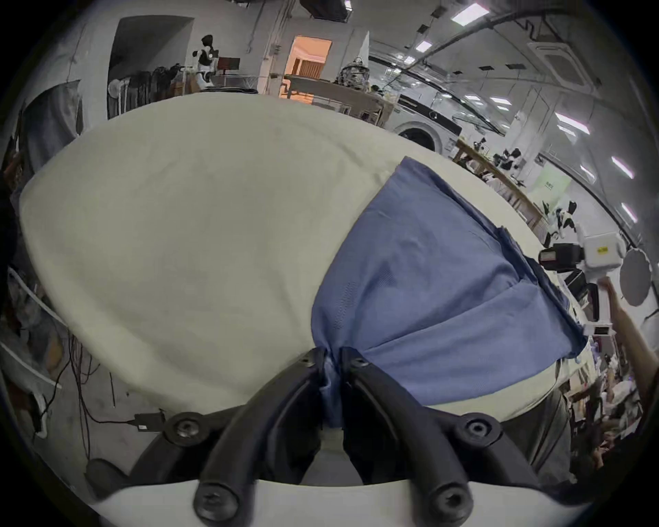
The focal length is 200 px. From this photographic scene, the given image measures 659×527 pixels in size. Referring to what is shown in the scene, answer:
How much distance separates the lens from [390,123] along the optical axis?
1212mm

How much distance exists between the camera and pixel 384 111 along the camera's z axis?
1.18 metres

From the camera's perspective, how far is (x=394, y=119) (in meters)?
1.18

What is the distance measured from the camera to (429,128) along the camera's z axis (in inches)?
45.48

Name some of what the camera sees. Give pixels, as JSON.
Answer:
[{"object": "blue shirt", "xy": [427, 285]}]

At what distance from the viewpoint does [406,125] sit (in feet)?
3.90

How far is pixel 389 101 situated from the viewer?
1096 millimetres

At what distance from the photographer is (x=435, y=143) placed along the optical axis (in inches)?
49.30

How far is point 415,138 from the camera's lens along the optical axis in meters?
1.28
